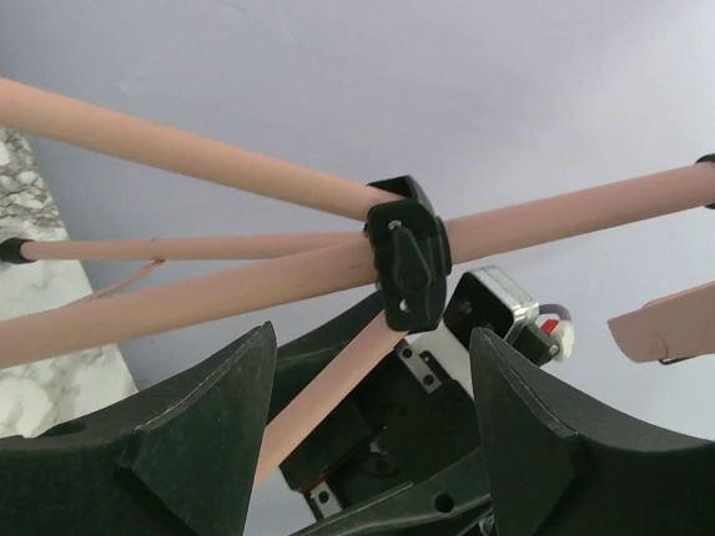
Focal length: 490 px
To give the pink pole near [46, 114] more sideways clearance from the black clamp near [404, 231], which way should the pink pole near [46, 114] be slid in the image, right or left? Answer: left
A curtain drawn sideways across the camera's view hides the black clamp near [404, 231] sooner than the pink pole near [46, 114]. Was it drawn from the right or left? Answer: right
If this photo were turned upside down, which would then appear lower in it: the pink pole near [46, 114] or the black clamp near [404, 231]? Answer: the pink pole
